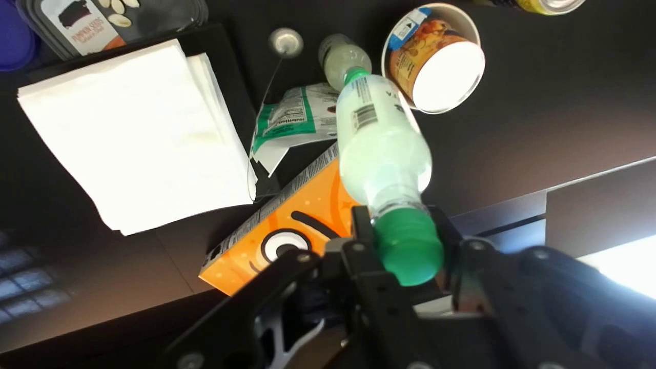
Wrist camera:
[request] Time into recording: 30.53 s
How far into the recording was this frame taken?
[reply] It was taken 30.53 s into the recording.
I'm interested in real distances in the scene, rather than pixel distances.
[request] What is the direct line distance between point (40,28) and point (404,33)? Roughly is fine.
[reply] 391mm.
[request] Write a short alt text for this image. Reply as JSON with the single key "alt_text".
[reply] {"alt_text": "Black gripper holding a whitish bottle with a green cap over a dark surface with an orange box, white folded sheets and other packaged items"}
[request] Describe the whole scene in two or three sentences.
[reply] A wrist or hand-held camera looks down on a dark surface, with black gripper fingers at the bottom around a whitish bottle with a green end. Around it are a stack of white folded sheets, an orange box with a cartoon eye, a green and white packet, and a round white container with packaged items inside. Part of a tray holding pale seeds is visible in the top left, and bright light comes in at the right.
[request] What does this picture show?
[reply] A gripper holds a pale bottle with a green cap above a dark surface scattered with packaged items and folded white napkins or cloth.
